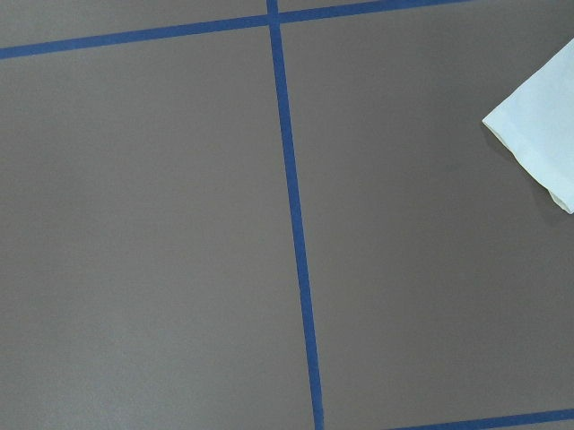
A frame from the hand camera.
1. how far away is pixel (x=113, y=91) from the camera in this shot
Options: 388 mm | 221 mm | 681 mm | 126 mm
388 mm
2. Any idea how far pixel (x=410, y=301) is from pixel (x=140, y=313)?
Options: 254 mm | 144 mm | 46 mm | 82 mm
254 mm
3. Find the distance between pixel (x=289, y=117) and pixel (x=113, y=91).
Options: 290 mm | 166 mm
166 mm
4. Depth estimate for pixel (x=30, y=258), please.
Options: 826 mm | 189 mm | 395 mm
395 mm
5. the depth at pixel (x=289, y=117)?
Options: 1152 mm | 386 mm | 800 mm | 556 mm
386 mm
6. Has pixel (x=266, y=151) got more than 800 mm of space between it and the camera?
Options: No | Yes
No
